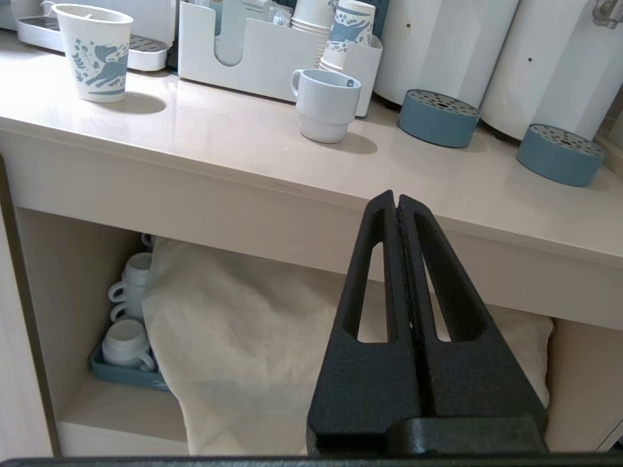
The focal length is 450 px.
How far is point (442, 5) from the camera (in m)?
0.66
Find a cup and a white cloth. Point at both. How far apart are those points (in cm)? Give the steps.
Cup: at (95, 26), depth ≈ 45.7 cm
White cloth: at (237, 308), depth ≈ 72.4 cm
Difference across the image ≈ 34.6 cm
Depth difference = 72.4 - 45.7 = 26.7 cm
Straight-line distance = sqrt(difference across the image^2 + depth difference^2) = sqrt(34.6^2 + 26.7^2) = 43.7 cm
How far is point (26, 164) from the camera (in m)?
0.45
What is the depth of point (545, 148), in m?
0.64
